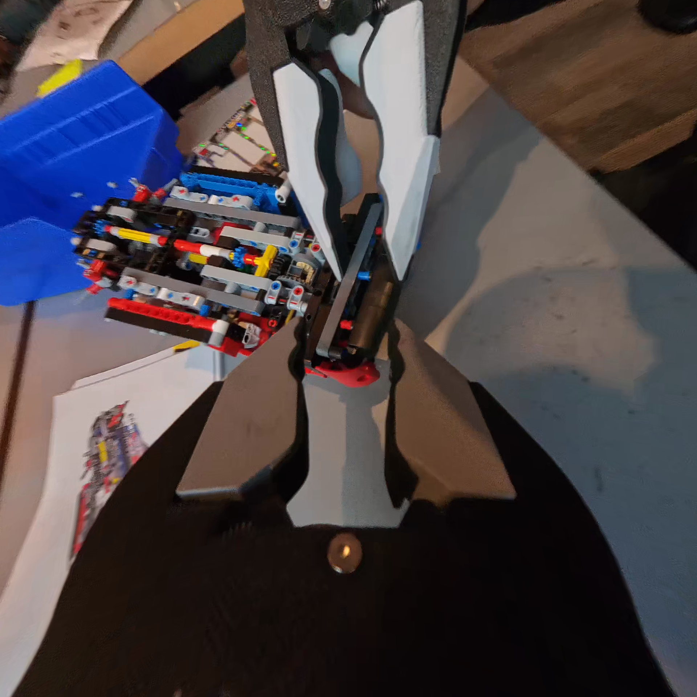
(1) Which is the more faraway one, the point at (338, 275) or the point at (163, 403)?
Solution: The farther one is the point at (163, 403).
(2) Tell me: the point at (458, 257) or the point at (548, 343), which is nearer the camera?
Solution: Closer: the point at (548, 343)
(3) Are the camera and the point at (447, 139) separated by more than 0.6 metres?
Solution: No.
(4) Let me know the depth of the point at (463, 348).
Solution: 0.195 metres.
(5) How far is the point at (548, 343) from the point at (106, 280)?
Solution: About 0.316 metres, straight-line.
(6) what's the real distance the point at (338, 275) to the point at (463, 348)
Solution: Close to 0.096 metres.
(7) Could you estimate how far the point at (106, 280) is from the camera?
Solution: The depth is 0.224 metres.
(8) Any idea how far the point at (458, 257) is from the point at (447, 139)?
Solution: Close to 0.123 metres.
